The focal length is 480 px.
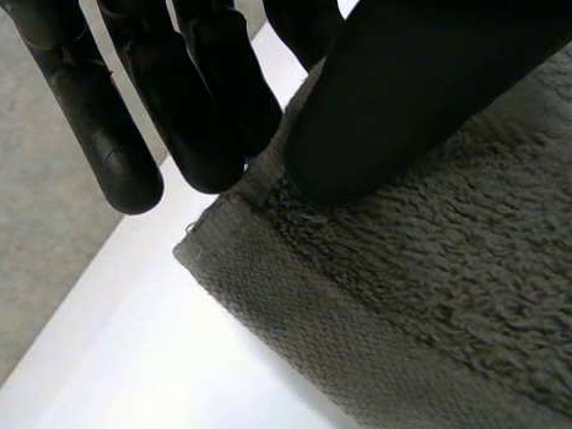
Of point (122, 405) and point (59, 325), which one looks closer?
point (122, 405)

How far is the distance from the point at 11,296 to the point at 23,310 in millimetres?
20

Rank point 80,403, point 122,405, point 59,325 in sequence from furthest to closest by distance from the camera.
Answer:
point 59,325, point 80,403, point 122,405

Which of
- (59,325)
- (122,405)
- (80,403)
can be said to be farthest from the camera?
(59,325)

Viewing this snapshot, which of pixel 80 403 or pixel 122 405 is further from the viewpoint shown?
pixel 80 403

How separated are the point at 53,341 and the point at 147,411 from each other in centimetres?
24.2

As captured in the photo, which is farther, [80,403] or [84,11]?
[84,11]

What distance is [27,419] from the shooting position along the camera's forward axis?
0.37 m

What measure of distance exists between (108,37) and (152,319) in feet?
1.02

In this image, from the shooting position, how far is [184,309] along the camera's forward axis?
28.3cm

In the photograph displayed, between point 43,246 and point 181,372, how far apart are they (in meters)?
0.31

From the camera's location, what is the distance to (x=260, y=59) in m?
0.48

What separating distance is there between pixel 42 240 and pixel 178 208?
0.603 feet

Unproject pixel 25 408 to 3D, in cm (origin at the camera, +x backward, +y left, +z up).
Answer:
(-39.4, 21.6, -16.1)

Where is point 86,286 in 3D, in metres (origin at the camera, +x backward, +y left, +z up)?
(-0.466, 0.195, -0.070)

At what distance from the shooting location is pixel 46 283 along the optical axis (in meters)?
0.49

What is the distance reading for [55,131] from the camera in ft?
1.54

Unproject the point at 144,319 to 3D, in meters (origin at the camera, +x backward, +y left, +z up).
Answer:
(-0.316, 0.093, -0.069)

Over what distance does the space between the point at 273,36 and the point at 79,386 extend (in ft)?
1.21

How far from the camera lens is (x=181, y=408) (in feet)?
0.75

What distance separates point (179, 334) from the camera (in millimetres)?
270

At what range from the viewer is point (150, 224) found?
426 mm

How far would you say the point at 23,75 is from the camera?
1.467 feet
